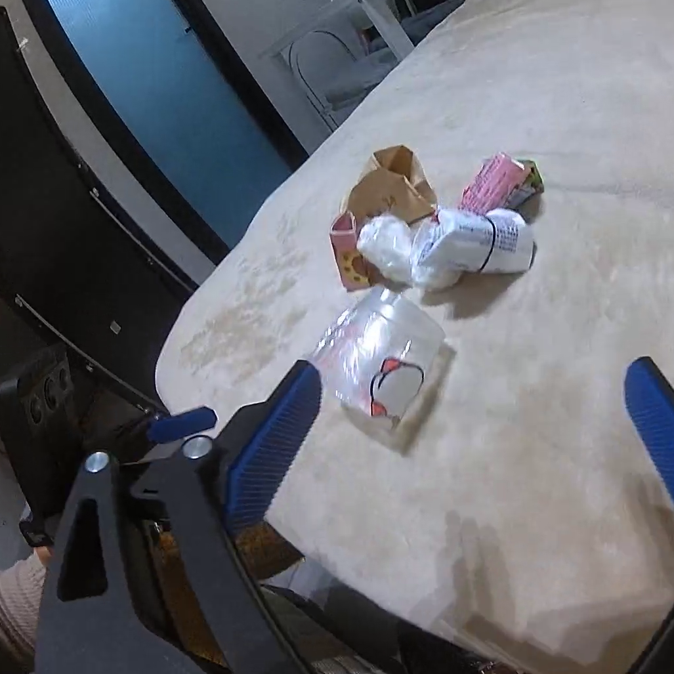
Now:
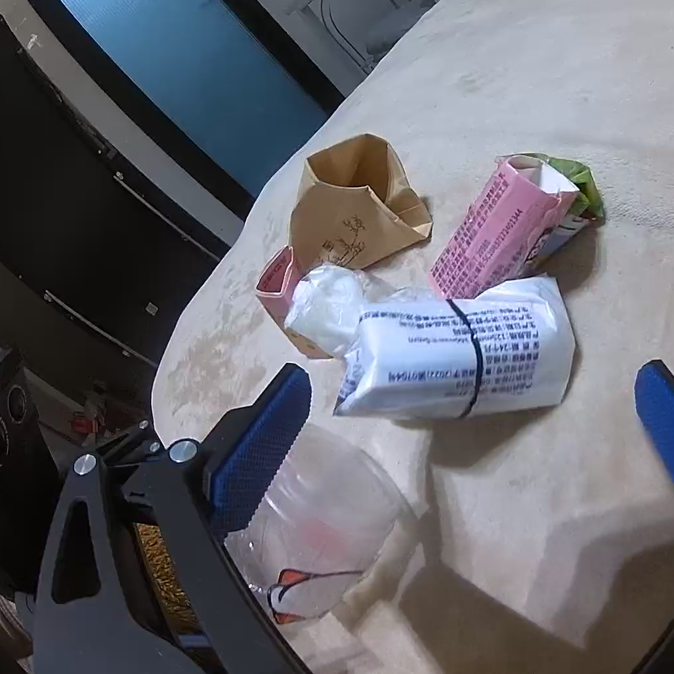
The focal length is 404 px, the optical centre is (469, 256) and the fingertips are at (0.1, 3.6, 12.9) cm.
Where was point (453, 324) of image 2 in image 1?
[480, 216]
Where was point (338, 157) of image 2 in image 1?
[387, 156]
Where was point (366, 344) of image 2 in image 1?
[444, 218]
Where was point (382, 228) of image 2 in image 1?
[409, 202]
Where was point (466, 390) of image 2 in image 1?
[489, 243]
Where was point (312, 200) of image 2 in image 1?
[367, 181]
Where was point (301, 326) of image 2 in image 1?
[371, 246]
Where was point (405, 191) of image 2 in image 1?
[422, 182]
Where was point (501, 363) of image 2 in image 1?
[503, 234]
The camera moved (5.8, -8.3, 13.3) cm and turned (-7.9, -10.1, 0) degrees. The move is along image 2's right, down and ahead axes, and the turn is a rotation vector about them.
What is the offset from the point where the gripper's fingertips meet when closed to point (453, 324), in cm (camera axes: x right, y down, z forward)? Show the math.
Same point in image 1: (480, 216)
Lens distortion: small
Without the rotation = (480, 216) rotated by (7.9, 10.1, 0) degrees = (554, 157)
Shift in y = 157 − 324 = -167 px
Pixels from centre = 157 − 256 = -99 px
Depth = (focal length × move down − pixels from centre × move ahead) ÷ shift = (404 × (-8.3) − (-99) × 13.3) ÷ (-167) = (-3353.2 − (-1316.7)) ÷ (-167) = -2036.5 ÷ (-167) = 12.2 cm
Right of the camera = (x − centre x) × depth ÷ focal length = (453 − 469) × 12.2 ÷ 404 = -0.5 cm
Down from the camera = (y − centre y) × depth ÷ focal length = (324 − 256) × 12.2 ÷ 404 = 2.1 cm
From the fingertips = (right, down, depth) − fingertips = (-0.5, 2.1, 12.2) − (0.1, 3.6, 12.9) = (-0.6, -1.5, -0.7) cm
Between the fingers? maybe
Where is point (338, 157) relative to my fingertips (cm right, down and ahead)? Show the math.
Same point in image 1: (387, 156)
Lens distortion: small
Without the rotation = (387, 156) rotated by (7.9, 10.1, 0) degrees = (457, 97)
Shift in x = 457 − 338 = 119 px
Pixels from centre = 457 − 469 = -12 px
Depth = (focal length × move right − pixels from centre × move ahead) ÷ shift = (404 × 5.8 − (-12) × 13.3) ÷ 119 = (2343.2 − (-159.6)) ÷ 119 = 2502.8 ÷ 119 = 21.0 cm
Right of the camera ≈ -7.2 cm
Down from the camera ≈ -5.5 cm
From the fingertips = (right, down, depth) − fingertips = (-7.2, -5.5, 21.0) − (0.1, 3.6, 12.9) = (-7.3, -9.1, 8.1) cm
Between the fingers? no
